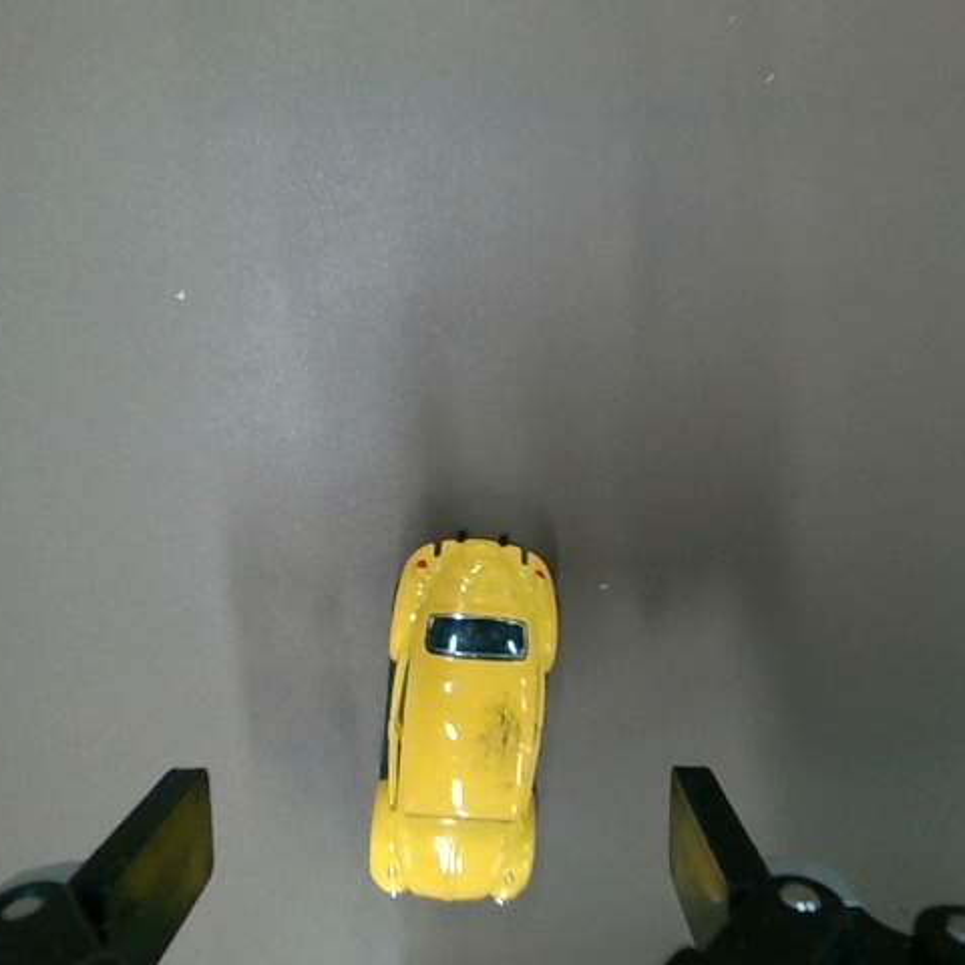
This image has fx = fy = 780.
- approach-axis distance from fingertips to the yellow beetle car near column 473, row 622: 1.5 inches
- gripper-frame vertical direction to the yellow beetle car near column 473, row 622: up
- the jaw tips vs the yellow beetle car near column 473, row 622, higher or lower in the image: lower
